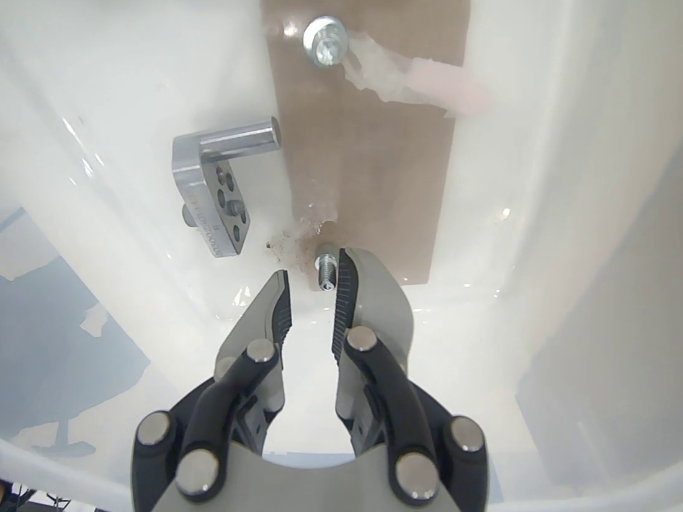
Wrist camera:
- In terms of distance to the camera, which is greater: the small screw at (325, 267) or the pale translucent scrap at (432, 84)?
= small screw
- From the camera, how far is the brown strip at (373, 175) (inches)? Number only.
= 5
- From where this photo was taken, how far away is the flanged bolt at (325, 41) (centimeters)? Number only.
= 9
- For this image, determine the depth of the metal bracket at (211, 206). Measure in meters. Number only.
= 0.10
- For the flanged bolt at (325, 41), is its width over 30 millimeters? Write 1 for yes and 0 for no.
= 0
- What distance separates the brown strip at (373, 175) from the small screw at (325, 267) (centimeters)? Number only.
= 5
